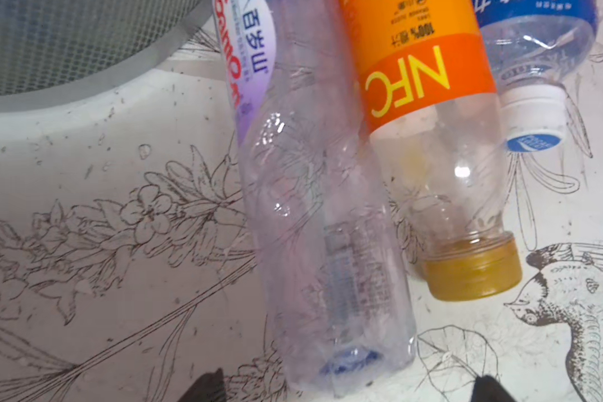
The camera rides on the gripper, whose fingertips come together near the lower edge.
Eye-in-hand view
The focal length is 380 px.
[request] State the lateral offset of the white cap at x=534, y=114 with respect to the gripper tips. Report lengths in m. Answer in a sentence.
[reply] For the fingers to line up with the white cap at x=534, y=114, the hand should shift 0.082 m right.
[request] Checking alignment with the yellow cap at x=472, y=270: does the arm go left or right? Answer in a sentence.
[reply] To center on the yellow cap at x=472, y=270, the arm must translate right.
[request] how far ahead along the gripper direction is the white cap at x=534, y=114
Report lengths in m. Answer in a sentence.
[reply] Along where the gripper points, the separation between its tips and the white cap at x=534, y=114 is 0.100 m.
[request] How far forward of the tool tip is the yellow cap at x=472, y=270, along the tool axis (m)? Answer in a sentence.
[reply] The axial distance from the jaws to the yellow cap at x=472, y=270 is 0.056 m.
[request] What's the gripper-frame vertical offset between the gripper's line and the white cap at x=534, y=114 (m)? Answer in a sentence.
[reply] Looking through the wrist camera, the vertical separation between the gripper's forward line and the white cap at x=534, y=114 is 0.038 m up.
